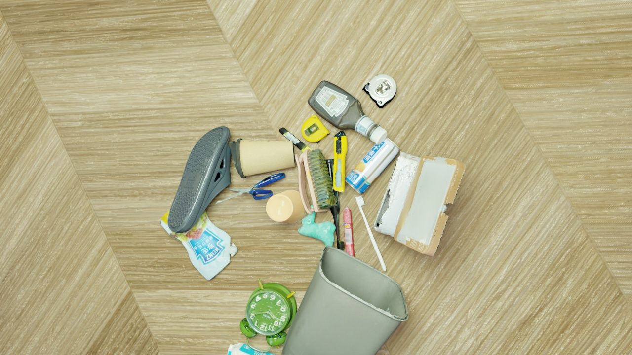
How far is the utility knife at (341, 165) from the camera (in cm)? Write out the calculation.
Edges: (340, 130), (339, 192)
True span across the line of sight ≈ 13.9 cm
Span in the image = √((340 - 339)² + (192 - 130)²) = 62 px
Focal length ≈ 450 px
Distance = focal length · true span / span in the image = 450 · 13.9 / 62 = 100.9 cm
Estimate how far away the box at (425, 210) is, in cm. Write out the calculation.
Edges: (442, 157), (410, 248)
True span across the line of sight ≈ 19.2 cm
Span in the image = √((442 - 410)² + (248 - 157)²) = 96 px
Distance = focal length · true span / span in the image = 450 · 19.2 / 96 = 90.0 cm
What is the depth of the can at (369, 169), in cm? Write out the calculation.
Edges: (393, 142), (352, 187)
True span across the line of sight ≈ 13.8 cm
Span in the image = √((393 - 352)² + (187 - 142)²) = 61 px
Distance = focal length · true span / span in the image = 450 · 13.8 / 61 = 101.8 cm
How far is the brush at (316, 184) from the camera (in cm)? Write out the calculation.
Edges: (306, 149), (320, 212)
True span across the line of sight ≈ 14.5 cm
Span in the image = √((320 - 306)² + (212 - 149)²) = 65 px
Distance = focal length · true span / span in the image = 450 · 14.5 / 65 = 100.4 cm
